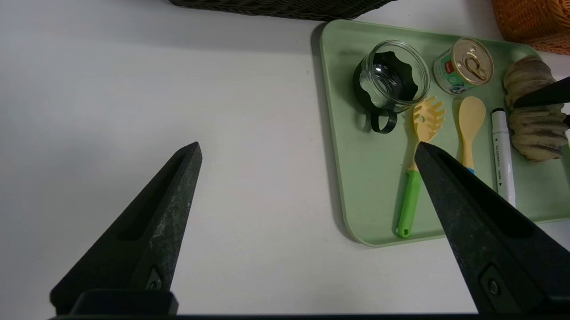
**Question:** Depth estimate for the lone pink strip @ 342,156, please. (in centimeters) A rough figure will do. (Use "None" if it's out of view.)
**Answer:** None

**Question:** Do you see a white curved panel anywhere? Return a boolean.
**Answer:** False

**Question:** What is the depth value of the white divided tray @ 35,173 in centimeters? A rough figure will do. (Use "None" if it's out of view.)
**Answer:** None

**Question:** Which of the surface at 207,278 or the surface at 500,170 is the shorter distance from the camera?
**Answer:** surface at 207,278

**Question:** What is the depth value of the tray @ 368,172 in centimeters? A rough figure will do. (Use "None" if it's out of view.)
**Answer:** 32

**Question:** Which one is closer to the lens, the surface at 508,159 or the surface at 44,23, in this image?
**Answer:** surface at 44,23

